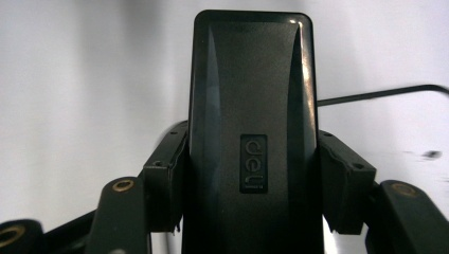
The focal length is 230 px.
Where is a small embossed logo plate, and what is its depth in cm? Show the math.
Position in the image: (253, 142)
Edge pixels: (253, 134), (253, 193)
Size in pixels = 193 - 134 = 59 px
Real size ≈ 1.9 cm
Depth = focal length * real size / size in pixels = 230 * 1.9 / 59 = 7.4 cm
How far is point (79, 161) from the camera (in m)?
0.113
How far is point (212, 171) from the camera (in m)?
0.076
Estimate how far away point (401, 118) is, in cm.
12.1
